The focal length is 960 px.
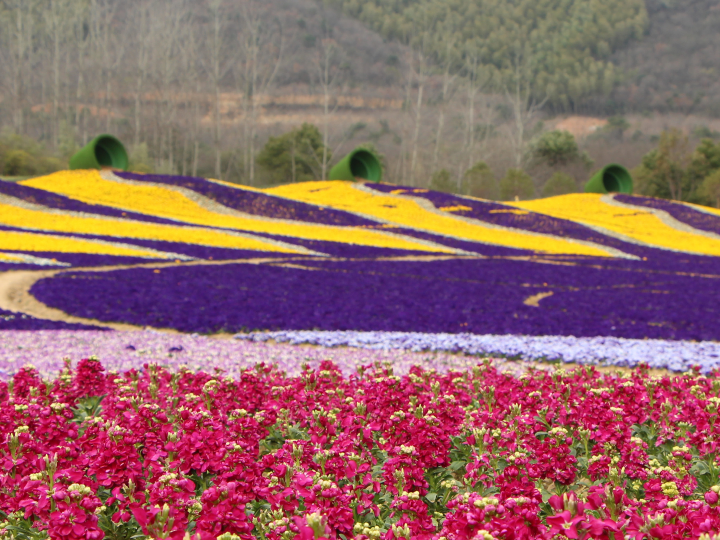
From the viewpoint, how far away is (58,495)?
199 inches

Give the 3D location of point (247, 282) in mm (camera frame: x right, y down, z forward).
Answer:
(-2690, 313, 23536)

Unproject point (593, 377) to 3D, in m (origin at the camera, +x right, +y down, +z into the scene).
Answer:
(2.31, 1.06, 9.27)

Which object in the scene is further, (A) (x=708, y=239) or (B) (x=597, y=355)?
(A) (x=708, y=239)

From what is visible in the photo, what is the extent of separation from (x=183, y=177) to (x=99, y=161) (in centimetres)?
554

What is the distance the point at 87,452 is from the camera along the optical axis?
622cm

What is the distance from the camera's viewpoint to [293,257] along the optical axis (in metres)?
32.5

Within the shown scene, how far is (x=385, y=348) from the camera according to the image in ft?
48.8

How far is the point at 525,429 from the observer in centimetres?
679

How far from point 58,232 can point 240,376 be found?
29169 mm

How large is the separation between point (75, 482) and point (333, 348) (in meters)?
9.72

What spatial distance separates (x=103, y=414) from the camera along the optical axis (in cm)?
769

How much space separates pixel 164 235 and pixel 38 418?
101 feet

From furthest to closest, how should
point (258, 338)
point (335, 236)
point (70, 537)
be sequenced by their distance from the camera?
point (335, 236) → point (258, 338) → point (70, 537)

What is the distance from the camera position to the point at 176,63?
8146 cm

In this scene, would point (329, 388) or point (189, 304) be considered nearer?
point (329, 388)

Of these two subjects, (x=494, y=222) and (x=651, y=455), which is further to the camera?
(x=494, y=222)

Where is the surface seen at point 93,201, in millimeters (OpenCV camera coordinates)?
(-12110, -3085, 45487)

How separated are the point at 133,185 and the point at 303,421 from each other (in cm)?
4253

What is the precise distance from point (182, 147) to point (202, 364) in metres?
70.5

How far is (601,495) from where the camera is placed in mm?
4749

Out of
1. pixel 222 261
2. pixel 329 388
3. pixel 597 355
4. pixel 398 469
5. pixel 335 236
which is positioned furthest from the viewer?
pixel 335 236

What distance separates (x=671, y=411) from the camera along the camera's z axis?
7522mm
